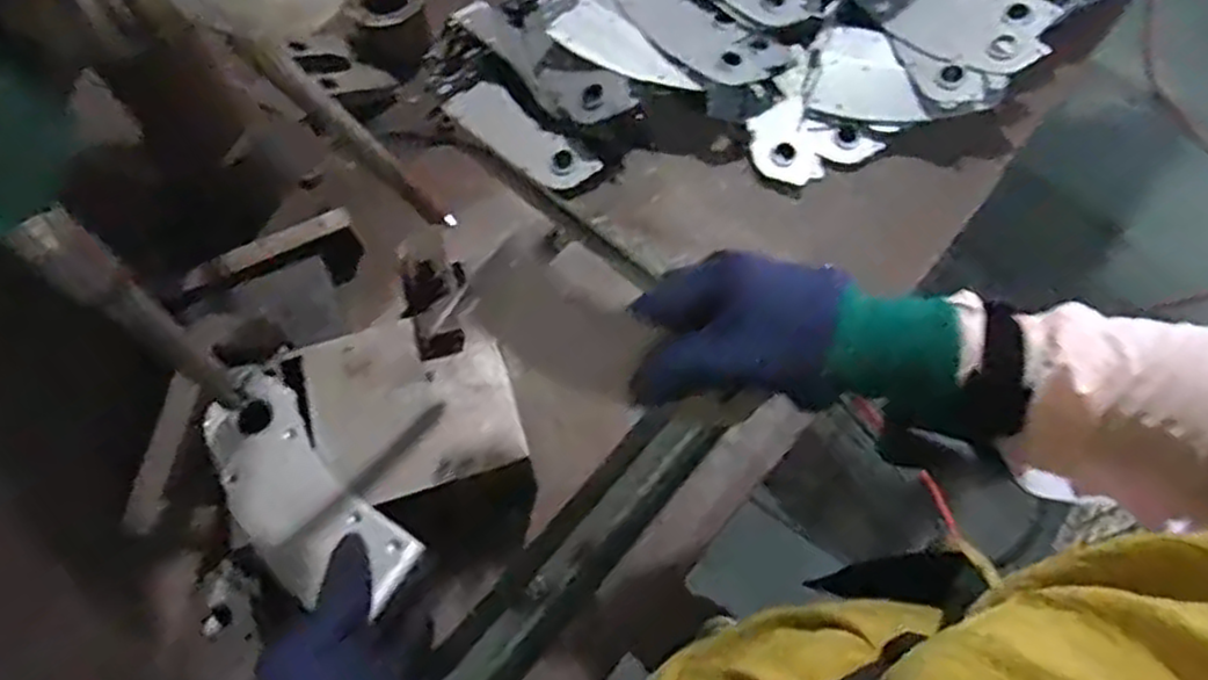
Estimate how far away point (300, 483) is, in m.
0.493
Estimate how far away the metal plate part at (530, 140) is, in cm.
80.0
